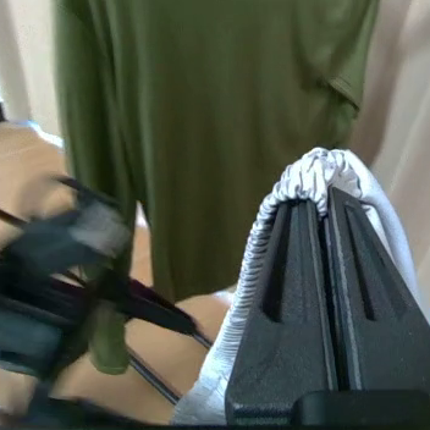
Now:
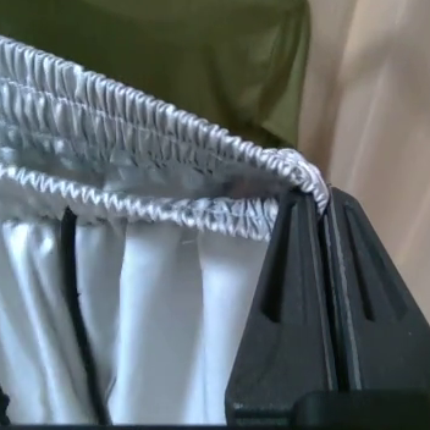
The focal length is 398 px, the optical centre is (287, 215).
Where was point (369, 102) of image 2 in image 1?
out of view
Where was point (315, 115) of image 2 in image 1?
[376, 80]
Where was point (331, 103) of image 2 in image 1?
[393, 68]
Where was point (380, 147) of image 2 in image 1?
out of view
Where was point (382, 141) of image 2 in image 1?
out of view
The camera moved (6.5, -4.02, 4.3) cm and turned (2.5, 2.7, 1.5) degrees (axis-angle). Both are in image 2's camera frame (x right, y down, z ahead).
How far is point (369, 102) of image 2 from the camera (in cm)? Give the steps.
Same point in image 1: out of view, so can't triangulate
Depth by eye ≈ 55.8 cm
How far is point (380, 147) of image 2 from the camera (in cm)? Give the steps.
Same point in image 1: out of view, so can't triangulate
Depth by eye ≈ 58.2 cm
